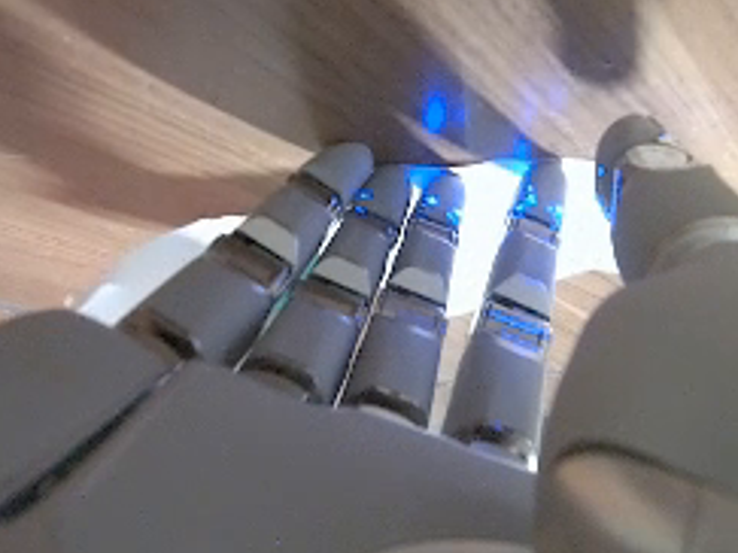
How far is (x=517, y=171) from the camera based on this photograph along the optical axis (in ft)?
0.62

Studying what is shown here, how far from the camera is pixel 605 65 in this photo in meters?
0.16

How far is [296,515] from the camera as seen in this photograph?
6.4cm

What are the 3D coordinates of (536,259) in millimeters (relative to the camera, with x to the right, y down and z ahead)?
(37, -4, 144)

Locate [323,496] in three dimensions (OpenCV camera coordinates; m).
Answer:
(-0.004, 0.019, 0.066)

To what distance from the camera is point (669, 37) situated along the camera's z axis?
14.7 cm

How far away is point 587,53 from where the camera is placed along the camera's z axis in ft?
0.51

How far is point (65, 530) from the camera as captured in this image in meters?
0.06

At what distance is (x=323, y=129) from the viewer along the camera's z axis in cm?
18.9

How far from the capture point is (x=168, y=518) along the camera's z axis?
2.45 inches

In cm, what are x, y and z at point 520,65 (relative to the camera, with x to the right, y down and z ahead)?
(3.8, -4.8, 15.9)

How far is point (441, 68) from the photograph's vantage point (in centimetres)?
16.3
